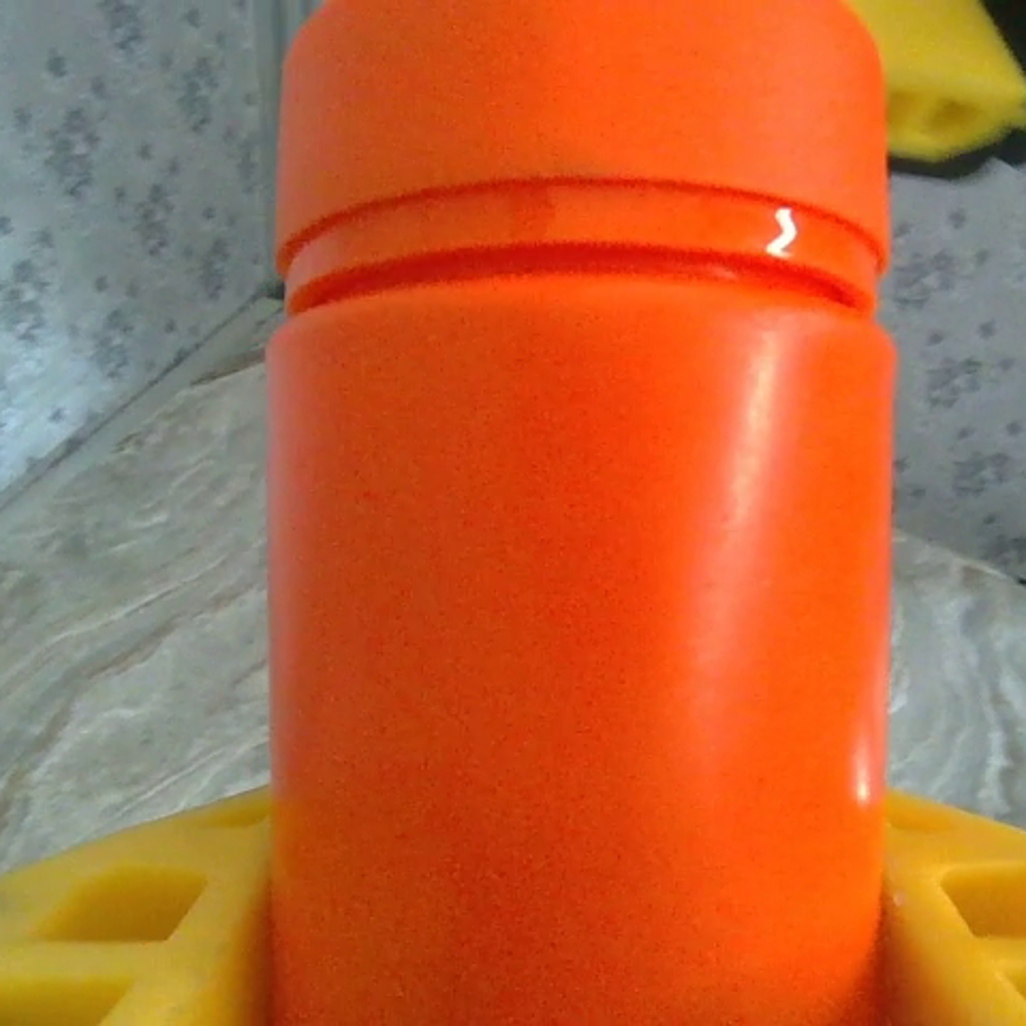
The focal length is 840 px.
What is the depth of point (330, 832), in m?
0.06
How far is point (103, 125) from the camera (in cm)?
47.7
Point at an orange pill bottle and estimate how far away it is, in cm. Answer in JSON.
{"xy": [571, 537], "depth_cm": 5.1}
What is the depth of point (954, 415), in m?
0.64
